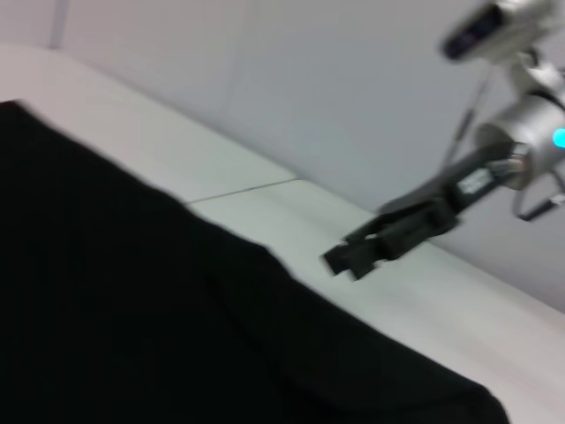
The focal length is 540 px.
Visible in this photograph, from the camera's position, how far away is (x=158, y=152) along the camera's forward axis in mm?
754

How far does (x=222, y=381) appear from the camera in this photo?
35.6 cm

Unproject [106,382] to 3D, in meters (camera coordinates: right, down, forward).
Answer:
(-0.100, 0.099, 0.320)

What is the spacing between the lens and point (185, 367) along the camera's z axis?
14.00 inches

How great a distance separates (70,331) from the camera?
1.146 feet

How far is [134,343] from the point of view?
1.183ft

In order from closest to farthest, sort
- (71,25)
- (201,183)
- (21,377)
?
(21,377), (201,183), (71,25)

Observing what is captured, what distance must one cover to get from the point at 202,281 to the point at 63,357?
15.3cm

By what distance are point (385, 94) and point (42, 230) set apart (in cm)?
52.8

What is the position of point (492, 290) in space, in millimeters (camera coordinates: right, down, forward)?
(290, 102, 730)

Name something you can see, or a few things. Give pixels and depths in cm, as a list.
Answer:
- plain pale grey wall (291, 79): 84.6 cm

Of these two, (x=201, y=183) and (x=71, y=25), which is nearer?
(x=201, y=183)

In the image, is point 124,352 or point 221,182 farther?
point 221,182

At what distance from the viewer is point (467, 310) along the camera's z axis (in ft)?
2.07

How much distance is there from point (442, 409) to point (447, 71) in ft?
1.63

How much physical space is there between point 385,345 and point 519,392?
0.448 ft

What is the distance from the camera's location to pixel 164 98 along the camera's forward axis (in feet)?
3.11

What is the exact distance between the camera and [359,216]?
81.2 cm
